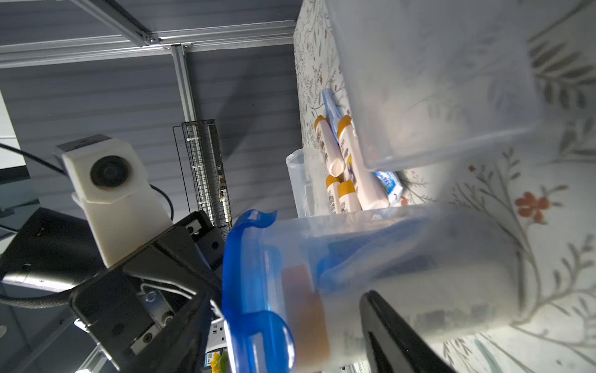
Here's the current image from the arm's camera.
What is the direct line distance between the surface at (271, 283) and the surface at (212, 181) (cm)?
66.6cm

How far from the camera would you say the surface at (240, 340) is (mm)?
87mm

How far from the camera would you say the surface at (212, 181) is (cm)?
71.2cm

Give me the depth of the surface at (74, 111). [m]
0.686m

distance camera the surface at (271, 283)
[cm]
9.8cm

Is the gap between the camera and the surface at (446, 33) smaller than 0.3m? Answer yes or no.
yes

